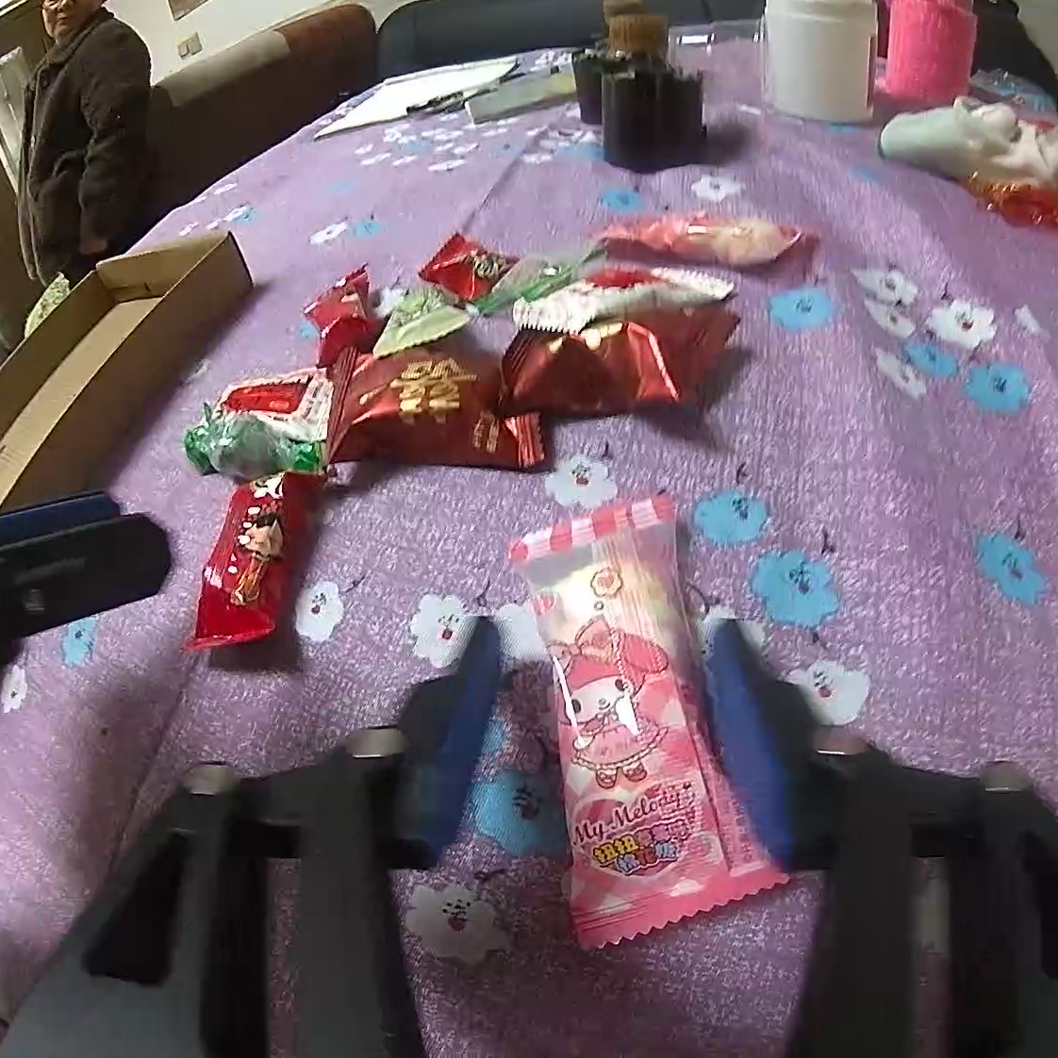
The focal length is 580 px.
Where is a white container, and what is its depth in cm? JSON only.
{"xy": [820, 29], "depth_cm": 27.8}
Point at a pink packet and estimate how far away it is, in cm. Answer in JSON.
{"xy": [658, 830], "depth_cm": 9.1}
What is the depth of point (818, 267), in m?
0.21
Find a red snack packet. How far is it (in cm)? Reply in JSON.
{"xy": [265, 532], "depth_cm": 14.0}
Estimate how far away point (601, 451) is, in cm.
16.5
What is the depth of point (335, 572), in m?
0.15
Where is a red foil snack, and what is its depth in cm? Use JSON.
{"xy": [647, 357], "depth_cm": 15.4}
